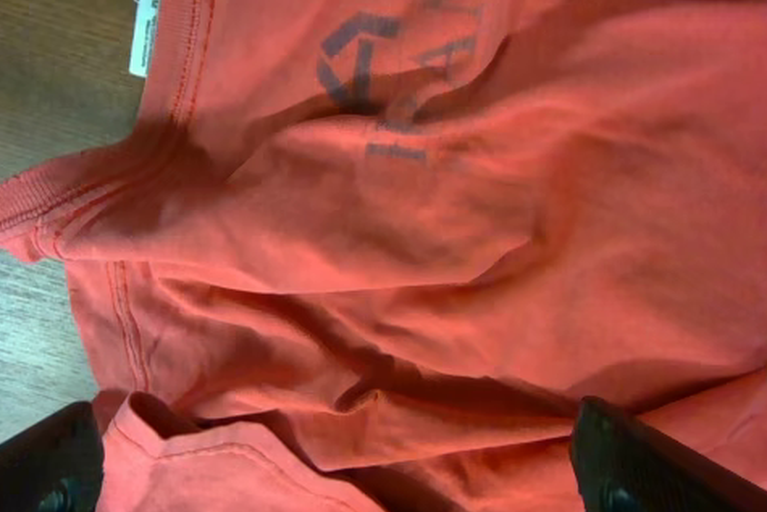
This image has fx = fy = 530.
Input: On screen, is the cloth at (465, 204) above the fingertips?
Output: yes
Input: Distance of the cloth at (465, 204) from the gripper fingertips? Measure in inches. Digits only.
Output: 4.9
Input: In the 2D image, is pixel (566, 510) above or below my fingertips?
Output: below
